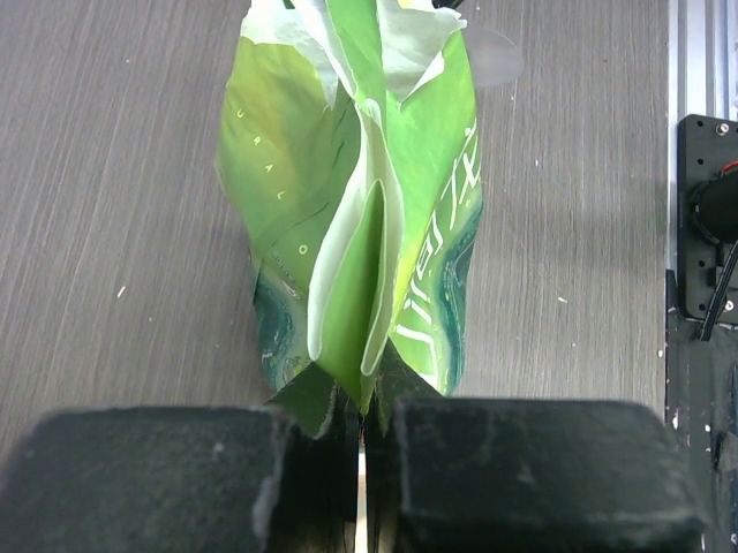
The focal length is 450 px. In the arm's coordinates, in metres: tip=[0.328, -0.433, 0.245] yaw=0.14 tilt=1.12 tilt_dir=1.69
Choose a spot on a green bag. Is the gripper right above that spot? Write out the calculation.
Green bag: pixel (367, 221)
Where the gripper would land: (359, 334)
Error right in the image ~ 0.001 m
Error up in the image ~ 0.025 m
Image right, in the arm's axes = (cos(yaw), sin(yaw)) = (cos(0.14), sin(0.14)) = (0.990, 0.140)
Image up, in the arm's axes = (-sin(yaw), cos(yaw)) = (-0.140, 0.990)
Move = error right * image right + error up * image up = 0.001 * (0.990, 0.140) + 0.025 * (-0.140, 0.990) = (-0.003, 0.025) m
New position = tip + move = (0.328, -0.433) + (-0.003, 0.025) = (0.325, -0.408) m
Distance to move = sqrt((-0.003)**2 + 0.025**2) = 0.025 m
Lined up (within 0.02 m)? 0.025 >= 0.02, so no
